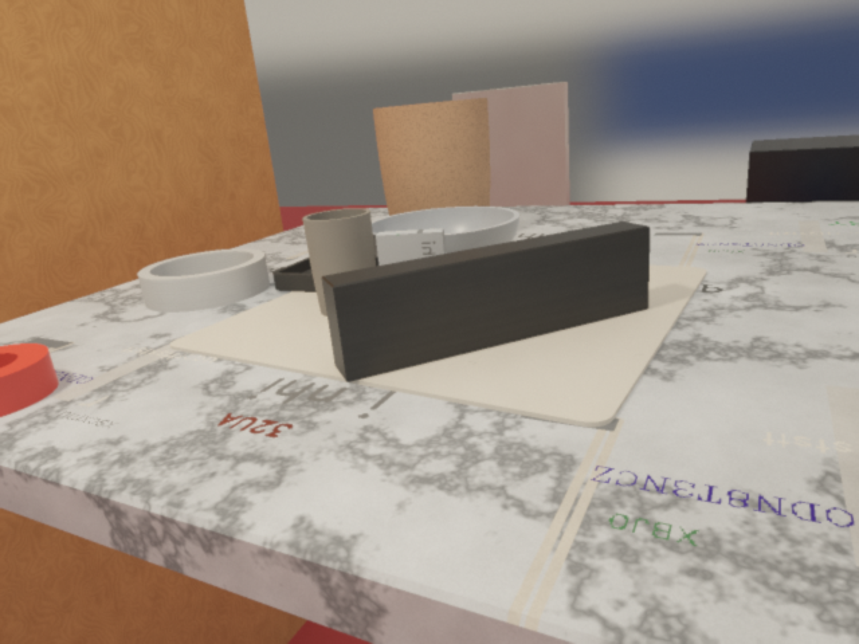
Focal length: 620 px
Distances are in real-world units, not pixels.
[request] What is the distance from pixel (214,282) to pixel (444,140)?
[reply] 21 centimeters
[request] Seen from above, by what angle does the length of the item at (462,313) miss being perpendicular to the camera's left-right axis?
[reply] 70°
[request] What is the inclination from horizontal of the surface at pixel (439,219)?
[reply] 74°
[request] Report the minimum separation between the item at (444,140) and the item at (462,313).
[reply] 20 centimeters
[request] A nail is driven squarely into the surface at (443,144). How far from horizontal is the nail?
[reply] 1°
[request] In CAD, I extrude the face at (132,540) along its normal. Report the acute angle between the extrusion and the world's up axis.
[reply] 90°
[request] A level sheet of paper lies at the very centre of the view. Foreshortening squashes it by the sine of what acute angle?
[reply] 19°
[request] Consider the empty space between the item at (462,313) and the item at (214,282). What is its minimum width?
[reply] 17 centimeters
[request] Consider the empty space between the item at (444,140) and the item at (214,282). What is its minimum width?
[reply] 12 centimeters
